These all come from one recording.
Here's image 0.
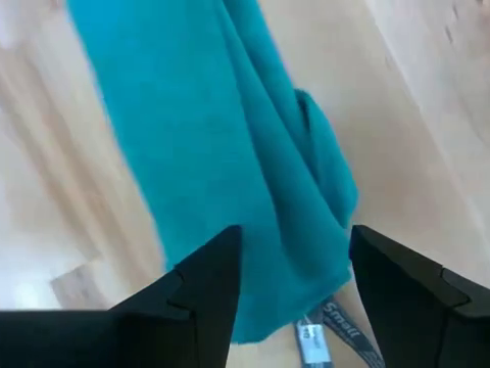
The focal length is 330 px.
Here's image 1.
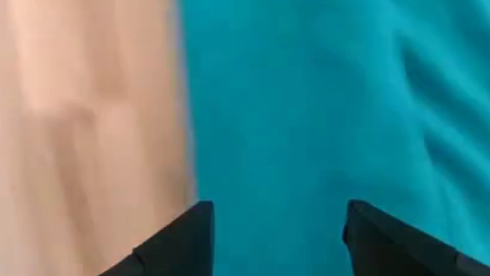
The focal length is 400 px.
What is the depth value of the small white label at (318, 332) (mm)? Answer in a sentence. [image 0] The small white label at (318, 332) has a depth from the camera of 158 mm.
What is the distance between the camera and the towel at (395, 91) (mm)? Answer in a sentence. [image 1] The towel at (395, 91) is at a depth of 160 mm.
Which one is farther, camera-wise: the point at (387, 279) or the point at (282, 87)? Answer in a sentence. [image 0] Comparing how far the point at (387, 279) and the point at (282, 87) are from the camera, the farther is the point at (282, 87).
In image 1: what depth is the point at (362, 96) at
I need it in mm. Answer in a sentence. The depth of the point at (362, 96) is 159 mm.
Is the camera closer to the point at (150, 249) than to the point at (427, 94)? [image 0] no
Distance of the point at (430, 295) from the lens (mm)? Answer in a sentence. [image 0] The distance between the lens and the point at (430, 295) is 61 mm.
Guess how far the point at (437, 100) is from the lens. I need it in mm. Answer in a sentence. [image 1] The point at (437, 100) lies at roughly 178 mm from the camera.
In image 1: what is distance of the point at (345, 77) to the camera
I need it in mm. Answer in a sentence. The estimated depth of the point at (345, 77) from the camera is 160 mm.
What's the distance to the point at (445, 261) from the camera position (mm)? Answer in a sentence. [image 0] The distance from the camera to the point at (445, 261) is 139 mm.
